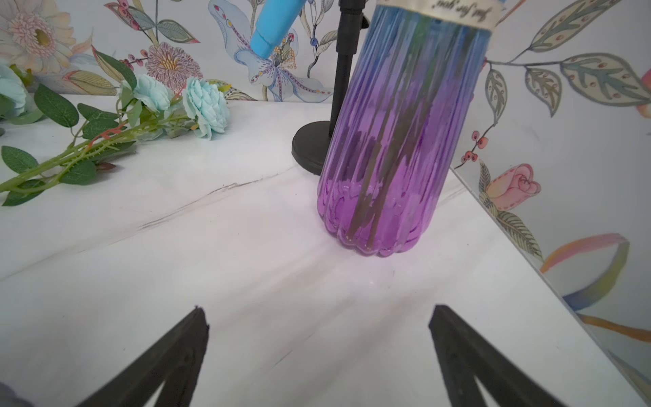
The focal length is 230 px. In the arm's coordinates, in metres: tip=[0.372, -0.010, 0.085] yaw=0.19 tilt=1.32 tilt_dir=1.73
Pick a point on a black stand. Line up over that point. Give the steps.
Black stand: at (310, 143)
Going straight down, the gripper lands at: (308, 375)
Gap right in the picture ≈ -0.007 m
Gap up in the picture ≈ 0.233 m
Picture right, in the arm's axes = (cos(yaw), sin(yaw)) = (cos(0.19), sin(0.19)) = (0.982, 0.189)
Picture up, in the arm's axes = (-sin(yaw), cos(yaw)) = (-0.189, 0.982)
Move = gap right × picture right + gap up × picture up = -0.007 × (0.982, 0.189) + 0.233 × (-0.189, 0.982) = (-0.051, 0.227) m
New position = tip + move = (0.372, -0.010) + (-0.051, 0.227) = (0.321, 0.217) m
Distance to move = √((-0.051)² + 0.227²) = 0.233 m
Lined up to begin with (within 0.02 m)? 0.233 ≥ 0.02, so no
